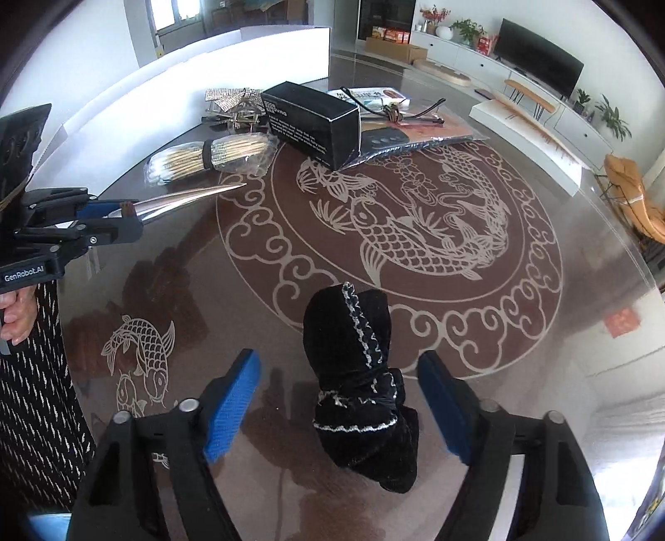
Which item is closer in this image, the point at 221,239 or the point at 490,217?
the point at 221,239

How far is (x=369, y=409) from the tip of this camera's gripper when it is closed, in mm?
38

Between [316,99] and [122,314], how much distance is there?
23.8 cm

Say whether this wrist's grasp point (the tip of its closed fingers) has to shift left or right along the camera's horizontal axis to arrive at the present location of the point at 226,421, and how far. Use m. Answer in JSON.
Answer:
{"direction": "left", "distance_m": 0.039}

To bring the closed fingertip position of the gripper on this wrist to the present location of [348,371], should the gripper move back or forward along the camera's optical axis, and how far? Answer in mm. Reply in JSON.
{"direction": "back", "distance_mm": 25}

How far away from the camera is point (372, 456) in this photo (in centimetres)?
9.0

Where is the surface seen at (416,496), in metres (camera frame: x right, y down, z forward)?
(0.048, 0.126, 0.109)

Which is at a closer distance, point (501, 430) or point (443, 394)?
point (501, 430)

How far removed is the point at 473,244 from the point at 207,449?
0.215 m

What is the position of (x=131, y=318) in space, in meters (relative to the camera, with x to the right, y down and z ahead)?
(-0.160, 0.025, 0.150)

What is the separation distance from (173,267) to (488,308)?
0.790ft

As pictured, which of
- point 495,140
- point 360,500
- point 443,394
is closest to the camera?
point 443,394

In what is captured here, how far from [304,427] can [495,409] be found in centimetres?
10.3

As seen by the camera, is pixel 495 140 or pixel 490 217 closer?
pixel 490 217

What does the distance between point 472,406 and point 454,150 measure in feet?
0.924

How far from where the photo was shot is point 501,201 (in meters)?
0.213

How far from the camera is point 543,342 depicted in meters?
0.151

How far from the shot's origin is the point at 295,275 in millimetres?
169

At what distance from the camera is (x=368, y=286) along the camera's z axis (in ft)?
0.550

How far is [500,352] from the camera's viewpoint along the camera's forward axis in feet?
0.488

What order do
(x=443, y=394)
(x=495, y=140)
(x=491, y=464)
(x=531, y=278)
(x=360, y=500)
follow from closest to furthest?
(x=491, y=464) → (x=443, y=394) → (x=360, y=500) → (x=531, y=278) → (x=495, y=140)

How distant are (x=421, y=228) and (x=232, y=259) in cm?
14.5

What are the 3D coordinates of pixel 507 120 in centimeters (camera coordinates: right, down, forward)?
(26.7, -25.9, 27.0)

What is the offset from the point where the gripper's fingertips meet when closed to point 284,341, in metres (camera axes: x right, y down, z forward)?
(-0.033, -0.003, 0.021)

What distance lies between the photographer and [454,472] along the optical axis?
11.5 centimetres

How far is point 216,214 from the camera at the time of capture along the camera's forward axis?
0.192m

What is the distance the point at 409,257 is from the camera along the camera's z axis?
17.8 cm
